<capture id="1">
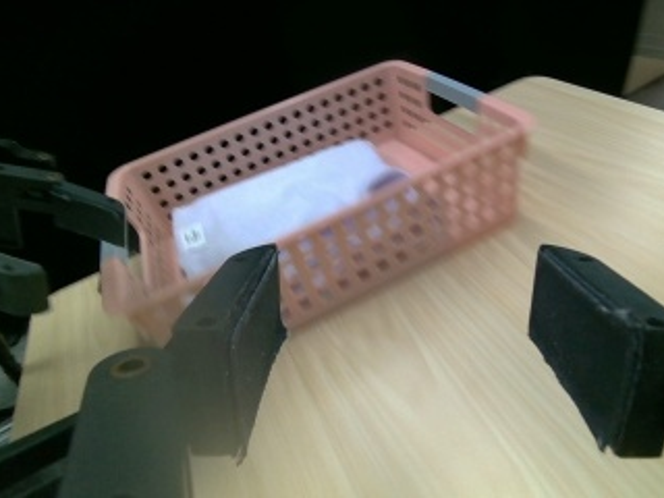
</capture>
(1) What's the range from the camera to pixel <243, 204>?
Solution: 15.0 inches
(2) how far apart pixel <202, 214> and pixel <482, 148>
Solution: 9.1 inches
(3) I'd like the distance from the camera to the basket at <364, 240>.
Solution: 11.5 inches
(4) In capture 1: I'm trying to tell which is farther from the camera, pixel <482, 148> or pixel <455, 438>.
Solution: Pixel <482, 148>
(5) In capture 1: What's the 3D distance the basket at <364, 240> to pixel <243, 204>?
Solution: 5.2 inches
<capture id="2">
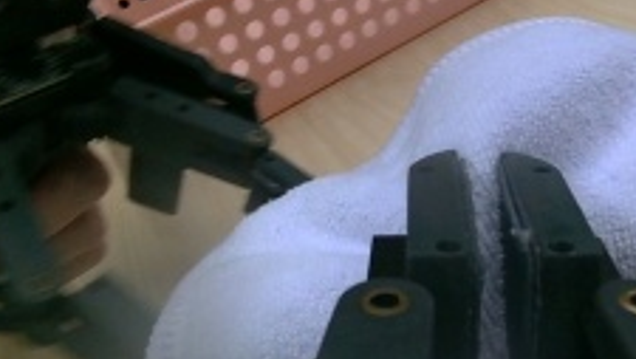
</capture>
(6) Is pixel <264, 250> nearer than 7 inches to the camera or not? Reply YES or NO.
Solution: YES
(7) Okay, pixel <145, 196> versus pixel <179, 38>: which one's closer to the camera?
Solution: Pixel <145, 196>
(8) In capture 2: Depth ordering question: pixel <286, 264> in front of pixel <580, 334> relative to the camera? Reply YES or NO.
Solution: NO
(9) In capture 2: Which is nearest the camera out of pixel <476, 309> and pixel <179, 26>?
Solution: Pixel <476, 309>
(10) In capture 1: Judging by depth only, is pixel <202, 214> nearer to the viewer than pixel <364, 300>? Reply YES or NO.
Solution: NO
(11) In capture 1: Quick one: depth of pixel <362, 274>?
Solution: 12.4 inches
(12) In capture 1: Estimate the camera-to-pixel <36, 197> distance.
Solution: 9.8 inches
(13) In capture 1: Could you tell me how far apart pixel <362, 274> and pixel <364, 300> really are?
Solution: 0.9 inches
